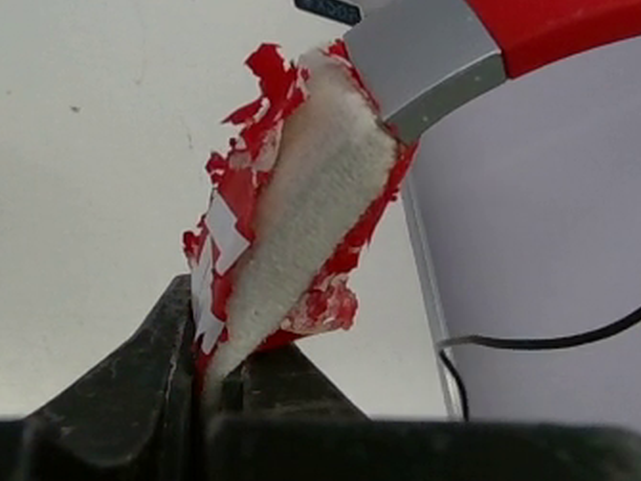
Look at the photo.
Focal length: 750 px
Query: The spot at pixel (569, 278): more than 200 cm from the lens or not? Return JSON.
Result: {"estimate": false}
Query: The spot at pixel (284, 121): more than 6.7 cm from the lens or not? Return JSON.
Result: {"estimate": true}
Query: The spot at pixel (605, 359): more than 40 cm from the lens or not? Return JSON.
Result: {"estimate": true}
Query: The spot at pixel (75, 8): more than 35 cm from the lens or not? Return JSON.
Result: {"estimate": true}
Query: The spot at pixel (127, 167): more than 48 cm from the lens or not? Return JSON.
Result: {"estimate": true}
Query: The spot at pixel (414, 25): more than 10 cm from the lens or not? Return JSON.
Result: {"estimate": false}
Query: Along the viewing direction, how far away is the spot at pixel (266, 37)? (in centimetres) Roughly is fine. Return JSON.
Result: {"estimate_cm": 79}
